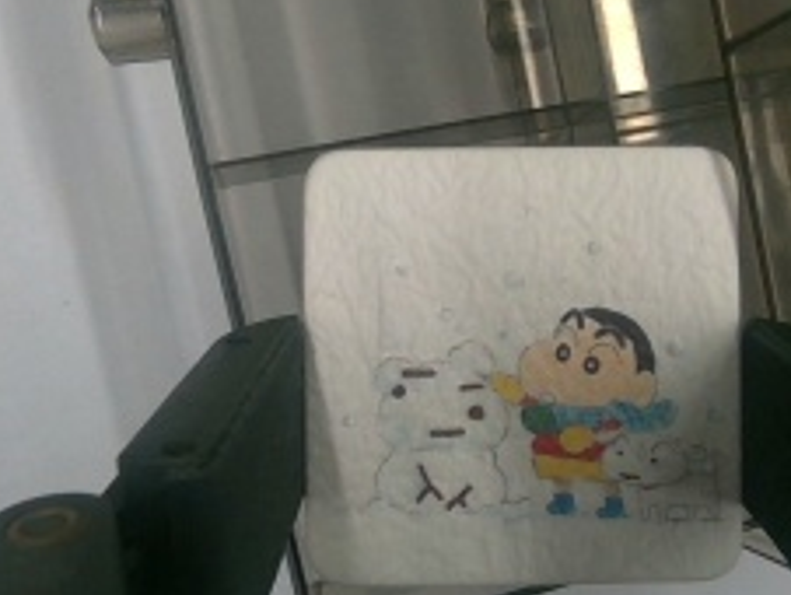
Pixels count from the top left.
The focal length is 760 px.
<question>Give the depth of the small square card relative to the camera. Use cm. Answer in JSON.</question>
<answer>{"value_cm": 8.4}</answer>
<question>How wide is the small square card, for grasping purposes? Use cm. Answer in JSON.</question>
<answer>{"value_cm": 4.8}</answer>
